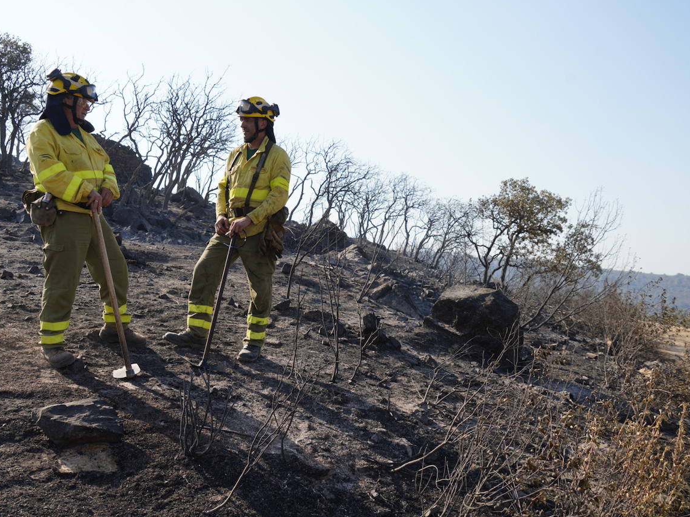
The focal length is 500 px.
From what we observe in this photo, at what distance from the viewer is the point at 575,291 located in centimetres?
881

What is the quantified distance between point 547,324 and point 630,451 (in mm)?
9288

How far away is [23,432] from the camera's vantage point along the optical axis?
240 centimetres

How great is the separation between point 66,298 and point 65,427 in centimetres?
117

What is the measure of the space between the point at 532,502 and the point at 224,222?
2.84 meters

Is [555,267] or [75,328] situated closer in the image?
[75,328]

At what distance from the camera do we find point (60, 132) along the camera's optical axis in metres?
3.24

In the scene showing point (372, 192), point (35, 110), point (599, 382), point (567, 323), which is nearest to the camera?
point (599, 382)

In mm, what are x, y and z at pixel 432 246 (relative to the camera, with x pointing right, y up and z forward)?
(6663, 947, 38100)

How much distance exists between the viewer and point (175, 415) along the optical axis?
9.22 ft

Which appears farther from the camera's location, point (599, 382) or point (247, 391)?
point (599, 382)

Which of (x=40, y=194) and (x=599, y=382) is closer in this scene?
(x=40, y=194)

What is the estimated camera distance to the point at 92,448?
7.82 ft

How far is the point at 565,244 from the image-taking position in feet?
40.9

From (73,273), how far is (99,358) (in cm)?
64

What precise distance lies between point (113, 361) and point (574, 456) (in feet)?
9.61

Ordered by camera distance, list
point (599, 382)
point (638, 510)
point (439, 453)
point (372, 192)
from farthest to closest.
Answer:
point (372, 192) → point (599, 382) → point (439, 453) → point (638, 510)

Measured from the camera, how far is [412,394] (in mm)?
4281

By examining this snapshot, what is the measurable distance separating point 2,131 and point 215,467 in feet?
76.4

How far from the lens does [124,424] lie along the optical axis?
262 centimetres

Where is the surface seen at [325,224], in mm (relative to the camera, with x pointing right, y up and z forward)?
(-437, 784, 11231)

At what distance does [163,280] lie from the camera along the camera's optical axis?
6852 millimetres

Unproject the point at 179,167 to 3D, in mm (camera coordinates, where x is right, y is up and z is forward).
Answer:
(-7716, 4279, 23021)
